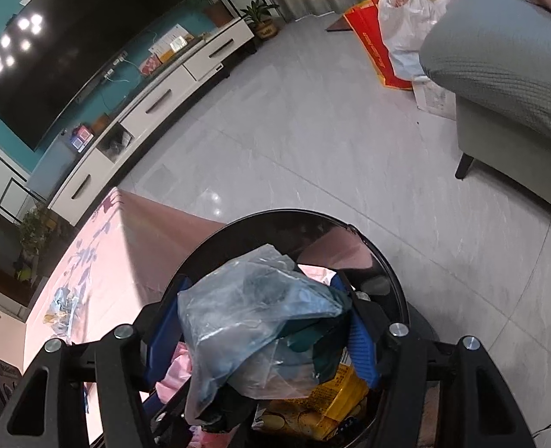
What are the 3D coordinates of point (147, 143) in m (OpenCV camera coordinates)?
(-0.940, -0.584, 1.728)

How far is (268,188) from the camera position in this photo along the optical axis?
91.5 cm

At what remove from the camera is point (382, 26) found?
1.811 ft

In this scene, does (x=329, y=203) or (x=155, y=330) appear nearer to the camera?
(x=155, y=330)

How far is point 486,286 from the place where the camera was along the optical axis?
0.428 metres

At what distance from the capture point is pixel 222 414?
0.075m

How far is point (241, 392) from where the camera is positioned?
0.078 metres

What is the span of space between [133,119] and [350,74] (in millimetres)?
1427

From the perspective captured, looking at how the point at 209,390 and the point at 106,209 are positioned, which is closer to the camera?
the point at 209,390

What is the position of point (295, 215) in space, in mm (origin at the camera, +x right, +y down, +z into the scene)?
(18, -7, 231)

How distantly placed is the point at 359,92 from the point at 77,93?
191.1 centimetres

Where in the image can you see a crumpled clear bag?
[250, 319]

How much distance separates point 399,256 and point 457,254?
144mm

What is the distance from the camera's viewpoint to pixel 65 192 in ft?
4.827

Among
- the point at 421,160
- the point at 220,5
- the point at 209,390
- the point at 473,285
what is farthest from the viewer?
the point at 220,5

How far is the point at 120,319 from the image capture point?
28.1 centimetres

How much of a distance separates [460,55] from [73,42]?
2.221 metres

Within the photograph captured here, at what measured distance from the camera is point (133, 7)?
126.5 centimetres
